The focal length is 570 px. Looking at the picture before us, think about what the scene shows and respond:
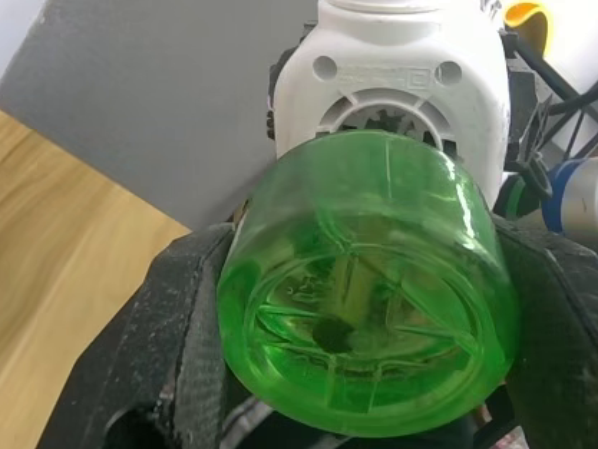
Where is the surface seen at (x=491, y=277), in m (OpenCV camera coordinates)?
(0.026, 0.007, 0.077)

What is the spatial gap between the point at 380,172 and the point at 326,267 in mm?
18

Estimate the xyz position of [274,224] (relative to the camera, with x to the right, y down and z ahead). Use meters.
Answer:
(-0.004, 0.000, 0.082)

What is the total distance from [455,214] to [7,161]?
20.80 inches

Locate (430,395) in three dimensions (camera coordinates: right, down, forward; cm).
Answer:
(2.1, 2.7, 9.0)

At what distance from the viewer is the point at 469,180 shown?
0.321 ft

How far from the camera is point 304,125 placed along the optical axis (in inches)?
4.98

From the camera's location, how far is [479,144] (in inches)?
4.80

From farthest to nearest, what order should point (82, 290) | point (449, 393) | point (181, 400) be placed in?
point (82, 290)
point (449, 393)
point (181, 400)

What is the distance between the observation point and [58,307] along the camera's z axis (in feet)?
1.429

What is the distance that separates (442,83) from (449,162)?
0.086ft

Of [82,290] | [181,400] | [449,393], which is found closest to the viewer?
[181,400]

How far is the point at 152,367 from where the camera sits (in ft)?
0.208

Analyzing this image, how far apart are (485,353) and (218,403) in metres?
0.040

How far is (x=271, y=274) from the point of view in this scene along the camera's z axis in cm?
8.2

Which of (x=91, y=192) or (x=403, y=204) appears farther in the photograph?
(x=91, y=192)

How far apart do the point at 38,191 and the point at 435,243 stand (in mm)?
512

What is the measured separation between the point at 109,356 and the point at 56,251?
1.478ft

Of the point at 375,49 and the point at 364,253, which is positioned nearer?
the point at 364,253

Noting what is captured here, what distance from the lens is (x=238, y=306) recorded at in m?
0.085

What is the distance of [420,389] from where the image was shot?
3.57 inches

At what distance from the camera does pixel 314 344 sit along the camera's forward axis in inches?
3.60

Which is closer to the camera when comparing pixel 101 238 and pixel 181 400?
pixel 181 400
